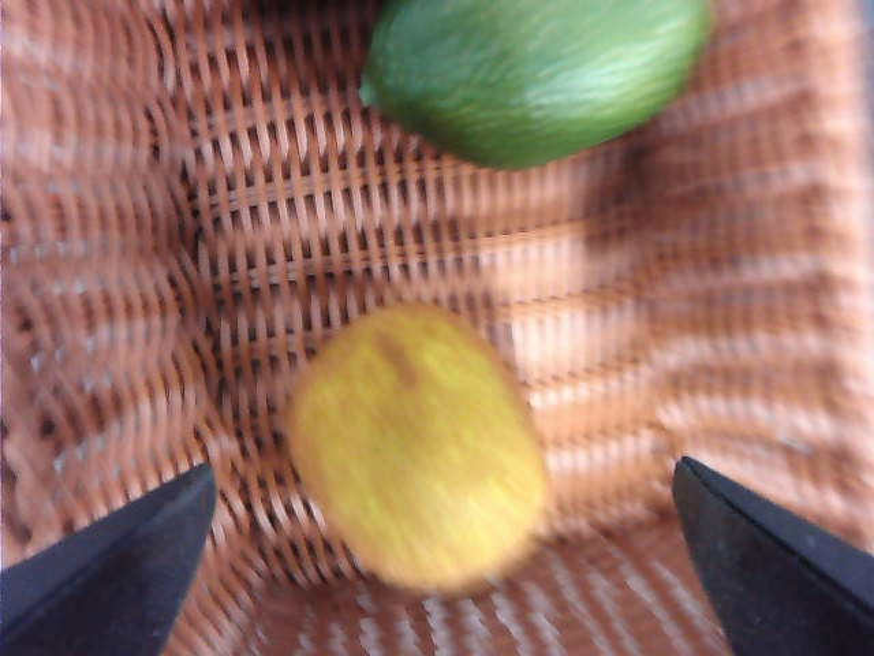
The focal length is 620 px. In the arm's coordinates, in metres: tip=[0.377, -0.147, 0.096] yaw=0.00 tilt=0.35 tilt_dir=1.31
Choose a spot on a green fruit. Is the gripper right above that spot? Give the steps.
Green fruit: at (508, 82)
Where the gripper would land: (447, 465)
Error right in the image ≈ 0.014 m
Error up in the image ≈ 0.083 m
Image right, in the arm's axes = (cos(yaw), sin(yaw)) = (cos(0.00), sin(0.00)) = (1.000, 0.000)
Image up, in the arm's axes = (-sin(yaw), cos(yaw)) = (0.000, 1.000)
Move = error right * image right + error up * image up = 0.014 * (1.000, 0.000) + 0.083 * (0.000, 1.000) = (0.014, 0.083) m
Target = tip + move = (0.377, -0.147) + (0.014, 0.083) = (0.391, -0.064) m
Length of the move = sqrt(0.014^2 + 0.083^2) = 0.084 m
Lined up (within 0.02 m)? 0.084 >= 0.02, so no
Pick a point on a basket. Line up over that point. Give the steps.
Basket: at (210, 205)
Where the gripper would land: (447, 465)
Error right in the image ≈ -0.061 m
Error up in the image ≈ 0.063 m
Image right, in the arm's axes = (cos(yaw), sin(yaw)) = (cos(0.00), sin(0.00)) = (1.000, 0.000)
Image up, in the arm's axes = (-sin(yaw), cos(yaw)) = (0.000, 1.000)
Move = error right * image right + error up * image up = -0.061 * (1.000, 0.000) + 0.063 * (0.000, 1.000) = (-0.061, 0.063) m
Target = tip + move = (0.377, -0.147) + (-0.061, 0.063) = (0.316, -0.084) m
Length of the move = sqrt((-0.061)^2 + 0.063^2) = 0.088 m
Lined up before moving (within 0.02 m)? 0.088 >= 0.02, so no
